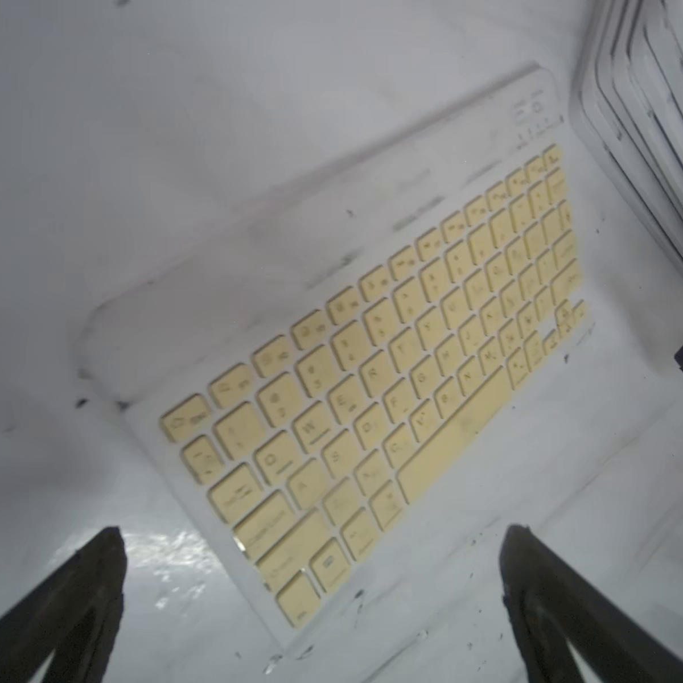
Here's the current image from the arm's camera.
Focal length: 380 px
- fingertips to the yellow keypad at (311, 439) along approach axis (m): 0.054
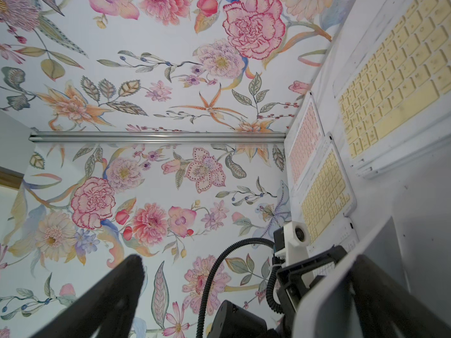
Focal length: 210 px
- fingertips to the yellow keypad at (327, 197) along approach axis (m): 0.276
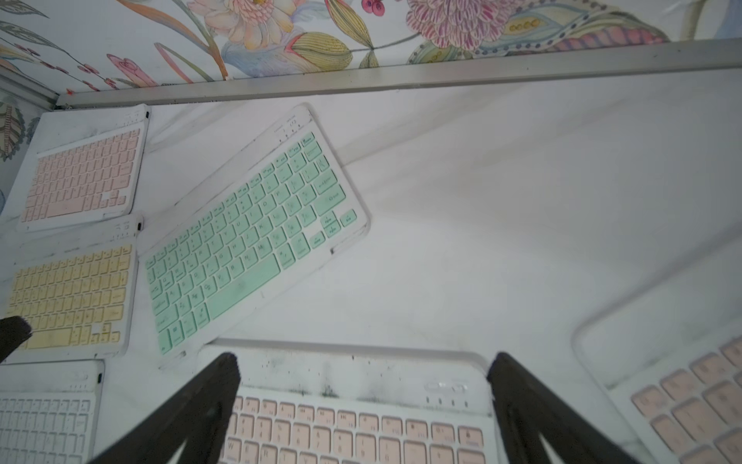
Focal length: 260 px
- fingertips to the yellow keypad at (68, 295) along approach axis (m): 0.184
